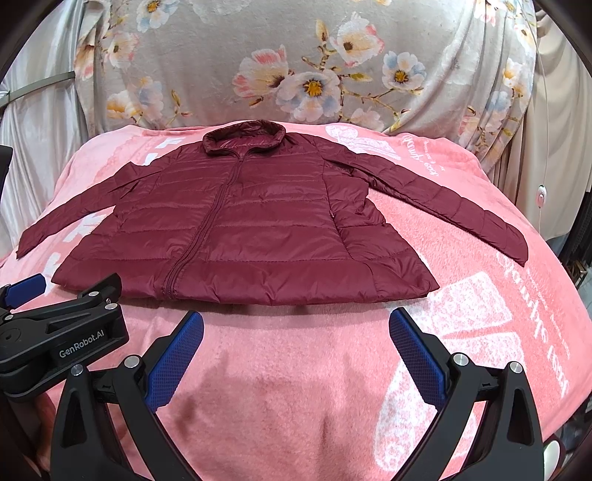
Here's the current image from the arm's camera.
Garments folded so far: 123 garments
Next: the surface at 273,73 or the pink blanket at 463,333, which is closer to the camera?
the pink blanket at 463,333

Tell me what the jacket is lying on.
The jacket is lying on a pink blanket with white markings.

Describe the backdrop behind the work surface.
Behind the surface hangs a grey fabric printed with large flowers, with plain pale curtains at the sides.

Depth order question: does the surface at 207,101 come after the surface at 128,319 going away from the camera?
yes

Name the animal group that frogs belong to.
Frogs are amphibians.

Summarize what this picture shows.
A maroon quilted jacket is spread out with its sleeves extended on a pink cover, with black gripper jaws with blue pads in the foreground and floral fabric behind.

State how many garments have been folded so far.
123 garments

